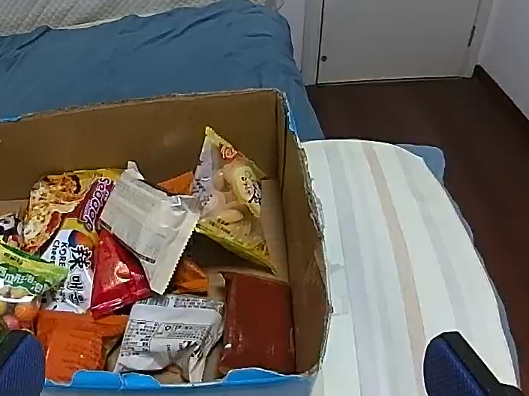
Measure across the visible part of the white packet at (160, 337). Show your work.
Physical size ≈ 8.1 cm
Edge pixels: (124, 332), (213, 346)
Size in the image = √((213 - 124)² + (346 - 332)²) = 90 px
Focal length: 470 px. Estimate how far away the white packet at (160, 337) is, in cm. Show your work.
Distance from the camera = focal length · physical size / size in the image = 470 · 8.1 / 90 = 42.3 cm
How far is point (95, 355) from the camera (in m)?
0.399
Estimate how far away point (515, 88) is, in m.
1.947
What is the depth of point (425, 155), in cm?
59.3
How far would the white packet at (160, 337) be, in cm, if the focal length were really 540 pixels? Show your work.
Distance from the camera = focal length · physical size / size in the image = 540 · 8.1 / 90 = 48.6 cm
